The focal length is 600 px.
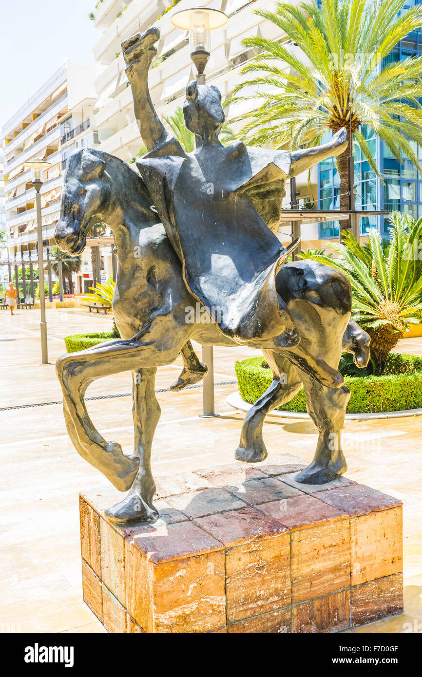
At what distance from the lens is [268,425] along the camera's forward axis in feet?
24.4

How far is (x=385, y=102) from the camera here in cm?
1226

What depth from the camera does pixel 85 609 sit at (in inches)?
133

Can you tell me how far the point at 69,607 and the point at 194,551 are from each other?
116 centimetres

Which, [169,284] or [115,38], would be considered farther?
[115,38]

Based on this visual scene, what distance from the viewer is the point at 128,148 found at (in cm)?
3944

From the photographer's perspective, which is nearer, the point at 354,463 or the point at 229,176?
the point at 229,176

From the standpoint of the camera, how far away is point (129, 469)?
9.26 feet

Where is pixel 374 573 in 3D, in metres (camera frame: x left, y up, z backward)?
(-0.86, -1.24, -3.17)

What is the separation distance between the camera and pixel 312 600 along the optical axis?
9.86 ft

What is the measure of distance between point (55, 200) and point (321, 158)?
57146mm

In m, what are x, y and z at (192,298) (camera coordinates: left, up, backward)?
(0.09, 0.19, -2.91)

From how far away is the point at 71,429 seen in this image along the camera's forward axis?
9.12 ft

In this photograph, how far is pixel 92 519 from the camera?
329cm

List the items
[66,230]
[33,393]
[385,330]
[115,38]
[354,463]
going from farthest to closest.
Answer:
1. [115,38]
2. [33,393]
3. [385,330]
4. [354,463]
5. [66,230]

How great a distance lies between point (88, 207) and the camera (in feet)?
8.98

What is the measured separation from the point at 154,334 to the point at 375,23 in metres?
11.4

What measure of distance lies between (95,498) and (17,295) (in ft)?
122

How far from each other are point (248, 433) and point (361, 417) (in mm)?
4548

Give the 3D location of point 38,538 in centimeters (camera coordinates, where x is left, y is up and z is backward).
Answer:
(122, -142, -427)

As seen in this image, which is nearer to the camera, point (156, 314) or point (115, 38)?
point (156, 314)

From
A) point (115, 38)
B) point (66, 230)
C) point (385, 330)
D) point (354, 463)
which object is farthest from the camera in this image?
point (115, 38)

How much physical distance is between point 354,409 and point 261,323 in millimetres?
5668
